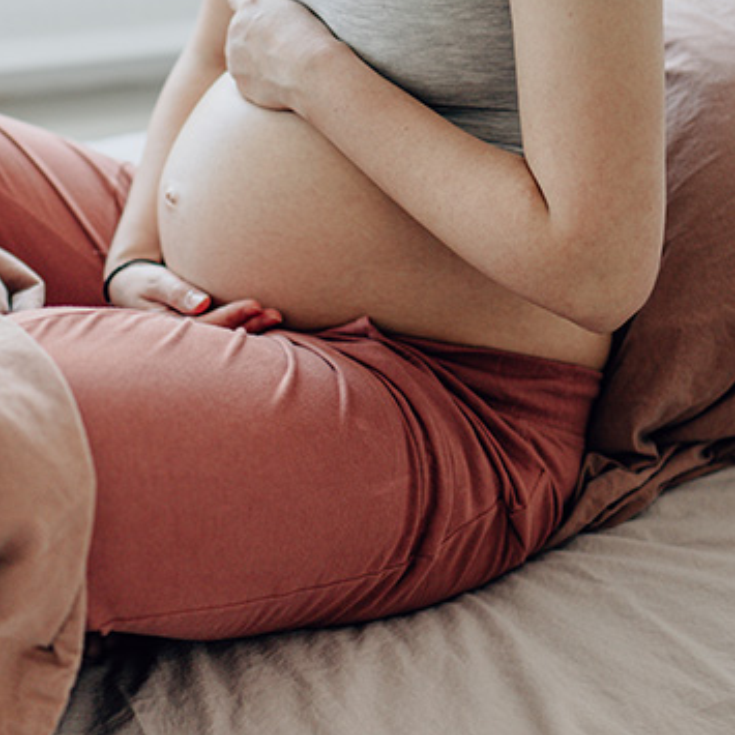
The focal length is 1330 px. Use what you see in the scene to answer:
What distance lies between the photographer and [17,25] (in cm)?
261

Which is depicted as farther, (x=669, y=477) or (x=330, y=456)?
(x=669, y=477)

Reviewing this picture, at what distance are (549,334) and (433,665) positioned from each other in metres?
0.25

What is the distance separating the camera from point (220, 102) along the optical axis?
103 cm

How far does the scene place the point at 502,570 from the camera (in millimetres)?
923

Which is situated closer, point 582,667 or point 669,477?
point 582,667

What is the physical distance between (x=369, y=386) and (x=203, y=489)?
0.15 meters

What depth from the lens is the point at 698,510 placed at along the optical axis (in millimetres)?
977

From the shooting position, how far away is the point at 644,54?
2.50ft

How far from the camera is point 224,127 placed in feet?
3.28

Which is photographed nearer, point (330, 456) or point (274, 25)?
point (330, 456)

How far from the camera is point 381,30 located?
0.90 metres

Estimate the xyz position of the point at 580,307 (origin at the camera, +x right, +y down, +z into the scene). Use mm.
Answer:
(131, -37, 829)

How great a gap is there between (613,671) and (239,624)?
229 millimetres

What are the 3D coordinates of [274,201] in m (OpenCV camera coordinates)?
(-0.07, -0.12, 0.95)

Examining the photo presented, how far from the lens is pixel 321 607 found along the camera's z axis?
831mm

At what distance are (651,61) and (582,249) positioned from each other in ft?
0.38

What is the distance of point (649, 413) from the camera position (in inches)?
38.4

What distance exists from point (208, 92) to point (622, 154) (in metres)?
0.45

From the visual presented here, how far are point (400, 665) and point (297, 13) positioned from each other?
1.50 ft

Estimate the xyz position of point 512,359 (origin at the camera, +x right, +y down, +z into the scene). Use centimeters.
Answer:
(10, -1, 94)
